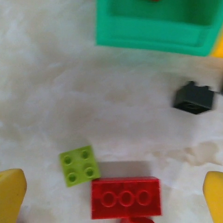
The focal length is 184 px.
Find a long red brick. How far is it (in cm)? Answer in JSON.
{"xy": [125, 197], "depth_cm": 16.6}
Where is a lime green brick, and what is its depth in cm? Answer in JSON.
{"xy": [79, 165], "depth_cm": 16.8}
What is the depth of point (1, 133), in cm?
18.6
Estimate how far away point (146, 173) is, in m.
0.19
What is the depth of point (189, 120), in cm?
20.6
